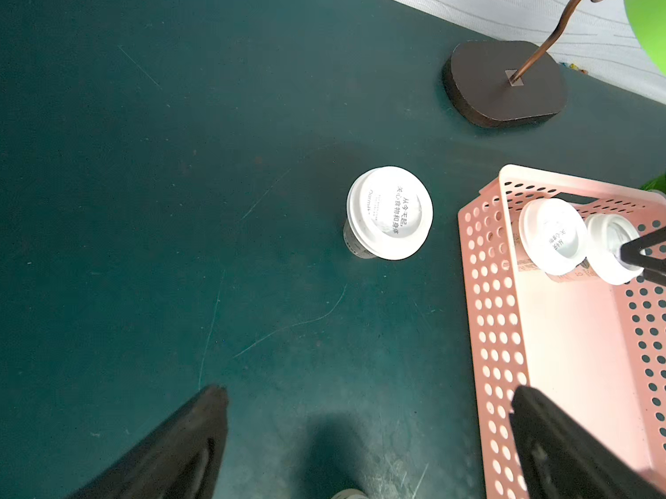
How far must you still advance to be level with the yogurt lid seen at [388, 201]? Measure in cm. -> About 16.8 cm along the axis.
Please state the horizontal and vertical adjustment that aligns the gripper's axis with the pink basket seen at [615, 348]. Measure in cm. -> The gripper should go 30.5 cm to the right and 19.5 cm down.
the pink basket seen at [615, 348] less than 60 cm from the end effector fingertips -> Yes.
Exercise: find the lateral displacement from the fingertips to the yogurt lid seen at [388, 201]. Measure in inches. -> Close to 0.6 in to the right.
